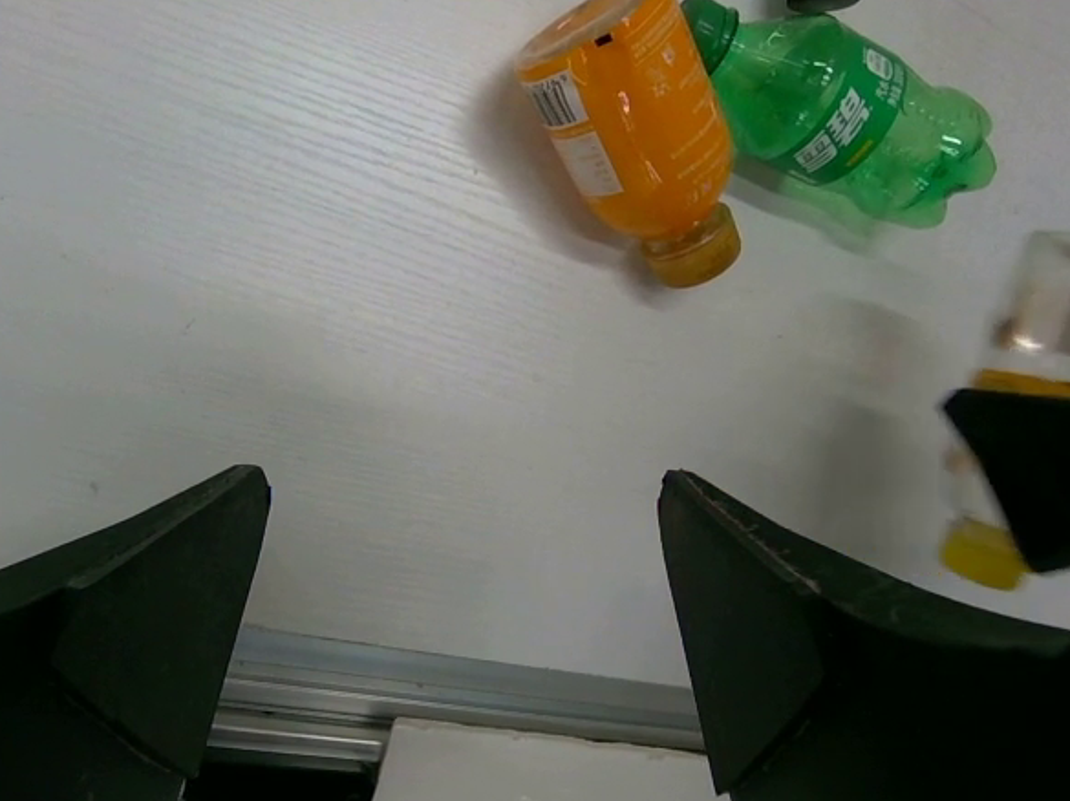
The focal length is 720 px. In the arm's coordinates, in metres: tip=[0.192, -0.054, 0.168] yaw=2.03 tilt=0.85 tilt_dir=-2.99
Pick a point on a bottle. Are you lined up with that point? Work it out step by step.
Bottle: pixel (822, 103)
Where the gripper would land if lowered vertically: (350, 411)
Error right in the image: about 0.182 m
Error up in the image: about 0.125 m
Image right, in the arm's axes = (cos(yaw), sin(yaw)) = (cos(2.03), sin(2.03)) = (-0.443, 0.896)
Image up, in the arm's axes = (-sin(yaw), cos(yaw)) = (-0.896, -0.443)
Move = error right * image right + error up * image up = 0.182 * (-0.443, 0.896) + 0.125 * (-0.896, -0.443) = (-0.193, 0.108) m
Target = tip + move = (0.192, -0.054) + (-0.193, 0.108) = (-0.001, 0.054) m
Distance to move = sqrt((-0.193)^2 + 0.108^2) = 0.221 m
Lined up (within 0.02 m)? 0.221 >= 0.02, so no
